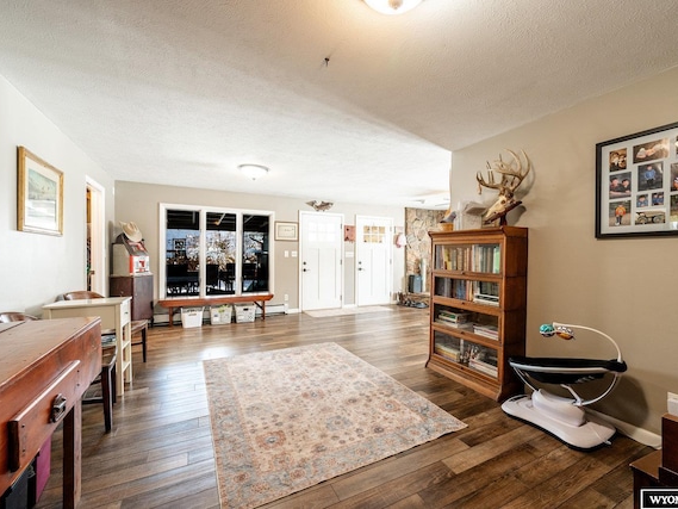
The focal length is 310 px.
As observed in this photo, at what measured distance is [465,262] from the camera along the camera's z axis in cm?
280

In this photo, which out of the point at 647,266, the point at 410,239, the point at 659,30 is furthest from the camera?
the point at 410,239

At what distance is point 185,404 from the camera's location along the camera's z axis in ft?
7.85

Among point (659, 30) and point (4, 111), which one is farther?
point (4, 111)

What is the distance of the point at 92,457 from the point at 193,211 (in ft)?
13.6

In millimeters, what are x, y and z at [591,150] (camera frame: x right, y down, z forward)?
(1776, -728, 2099)

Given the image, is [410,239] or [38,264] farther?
[410,239]

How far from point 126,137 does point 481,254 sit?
11.3 feet

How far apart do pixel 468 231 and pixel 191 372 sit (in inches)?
114

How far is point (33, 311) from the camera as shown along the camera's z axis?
233 cm

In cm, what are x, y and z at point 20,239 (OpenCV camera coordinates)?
(-214, -11, 216)

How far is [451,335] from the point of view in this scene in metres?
2.96

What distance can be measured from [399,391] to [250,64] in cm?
259

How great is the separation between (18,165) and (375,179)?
361cm

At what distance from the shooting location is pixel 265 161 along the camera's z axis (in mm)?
3669

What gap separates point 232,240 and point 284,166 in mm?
2290

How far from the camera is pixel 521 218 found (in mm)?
2587

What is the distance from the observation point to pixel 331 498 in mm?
1465

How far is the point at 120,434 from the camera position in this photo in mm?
2001

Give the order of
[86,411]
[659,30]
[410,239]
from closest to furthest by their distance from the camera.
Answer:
[659,30]
[86,411]
[410,239]

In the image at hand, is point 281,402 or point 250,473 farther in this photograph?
point 281,402

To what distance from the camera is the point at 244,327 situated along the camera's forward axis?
4879mm

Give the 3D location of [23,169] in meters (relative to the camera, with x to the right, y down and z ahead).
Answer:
(-2.12, -0.57, 2.15)
